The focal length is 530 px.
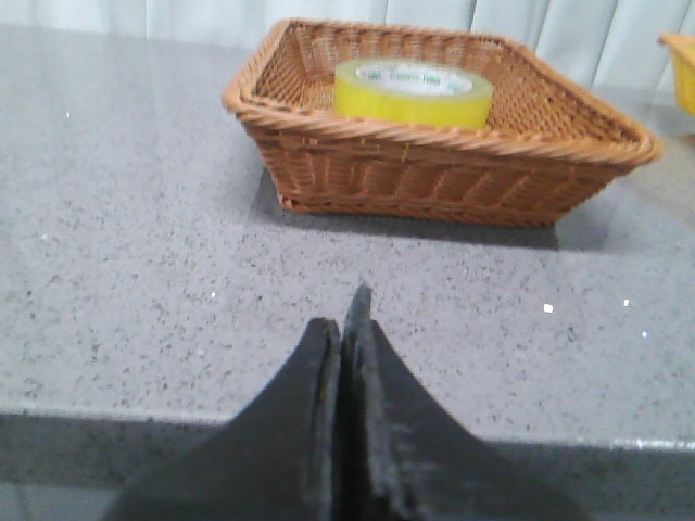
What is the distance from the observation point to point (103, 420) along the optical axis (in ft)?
0.586

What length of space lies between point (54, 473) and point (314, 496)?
0.563ft

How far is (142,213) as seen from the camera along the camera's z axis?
30.0 centimetres

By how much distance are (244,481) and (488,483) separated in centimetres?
2.7

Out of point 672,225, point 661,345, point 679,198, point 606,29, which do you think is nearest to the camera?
point 661,345

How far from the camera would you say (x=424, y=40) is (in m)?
0.555

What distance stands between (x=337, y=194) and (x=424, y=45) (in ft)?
1.045

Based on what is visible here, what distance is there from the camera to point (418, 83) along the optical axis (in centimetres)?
41.1

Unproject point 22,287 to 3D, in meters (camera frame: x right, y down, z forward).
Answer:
(-0.141, 0.022, 0.233)

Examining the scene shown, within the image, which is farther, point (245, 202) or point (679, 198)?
point (679, 198)

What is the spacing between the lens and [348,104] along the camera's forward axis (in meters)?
0.352

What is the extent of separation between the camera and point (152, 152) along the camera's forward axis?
378 millimetres

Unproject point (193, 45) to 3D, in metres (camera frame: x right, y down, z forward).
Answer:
(-0.208, -0.257, 0.721)

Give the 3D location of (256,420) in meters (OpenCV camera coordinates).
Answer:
(-0.013, 0.026, 0.076)

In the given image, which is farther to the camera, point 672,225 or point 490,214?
point 672,225

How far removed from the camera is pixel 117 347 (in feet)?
0.677

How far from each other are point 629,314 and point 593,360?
0.049 m

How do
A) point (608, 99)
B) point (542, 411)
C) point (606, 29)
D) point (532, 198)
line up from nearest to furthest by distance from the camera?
point (542, 411) → point (532, 198) → point (608, 99) → point (606, 29)

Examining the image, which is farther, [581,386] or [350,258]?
[350,258]

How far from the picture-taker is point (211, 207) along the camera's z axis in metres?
0.315

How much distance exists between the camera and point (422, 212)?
0.318 metres

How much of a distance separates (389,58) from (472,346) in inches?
16.01

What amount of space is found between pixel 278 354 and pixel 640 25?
2.427ft
